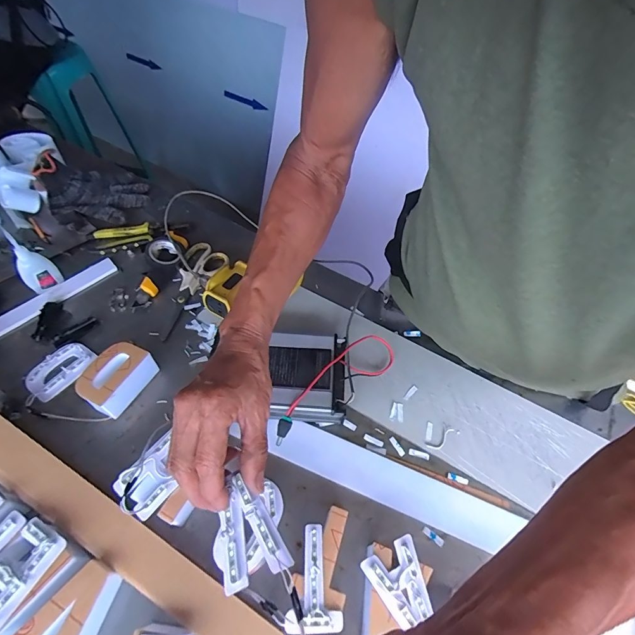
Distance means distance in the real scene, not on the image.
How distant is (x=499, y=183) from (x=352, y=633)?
0.431 metres

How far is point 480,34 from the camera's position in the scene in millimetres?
195

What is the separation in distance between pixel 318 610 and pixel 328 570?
32mm

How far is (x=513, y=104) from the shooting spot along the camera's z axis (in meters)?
0.200

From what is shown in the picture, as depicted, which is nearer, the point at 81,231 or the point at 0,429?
the point at 0,429

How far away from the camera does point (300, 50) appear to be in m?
1.199

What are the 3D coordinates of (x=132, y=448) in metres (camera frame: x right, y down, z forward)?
(-0.225, 0.160, 0.445)

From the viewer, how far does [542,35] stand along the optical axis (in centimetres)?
16.6

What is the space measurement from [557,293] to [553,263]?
30 mm

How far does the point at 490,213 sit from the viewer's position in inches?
10.19

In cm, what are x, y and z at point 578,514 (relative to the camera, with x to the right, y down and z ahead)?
(17.3, 13.1, 24.2)

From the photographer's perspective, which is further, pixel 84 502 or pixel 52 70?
pixel 52 70

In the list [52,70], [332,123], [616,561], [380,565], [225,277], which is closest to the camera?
[616,561]

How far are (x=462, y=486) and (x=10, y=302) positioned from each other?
67.8cm

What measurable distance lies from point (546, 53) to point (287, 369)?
37.8 centimetres

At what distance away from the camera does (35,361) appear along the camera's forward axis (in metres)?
0.497

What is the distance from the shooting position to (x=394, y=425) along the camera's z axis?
477 mm

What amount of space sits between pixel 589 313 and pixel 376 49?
24.7cm

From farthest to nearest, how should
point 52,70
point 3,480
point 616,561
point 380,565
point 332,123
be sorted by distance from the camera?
1. point 52,70
2. point 3,480
3. point 380,565
4. point 332,123
5. point 616,561

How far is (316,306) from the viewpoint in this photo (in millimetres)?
573

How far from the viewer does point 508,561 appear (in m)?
0.238

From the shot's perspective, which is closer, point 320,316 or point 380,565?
point 380,565

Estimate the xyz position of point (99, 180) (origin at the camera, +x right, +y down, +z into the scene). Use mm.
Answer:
(-410, -257, 678)
